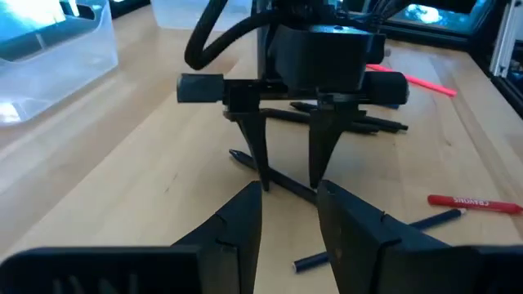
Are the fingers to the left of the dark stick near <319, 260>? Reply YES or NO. YES
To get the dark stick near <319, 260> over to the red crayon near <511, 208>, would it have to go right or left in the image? right
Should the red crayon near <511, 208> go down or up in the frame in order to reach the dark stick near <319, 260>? down
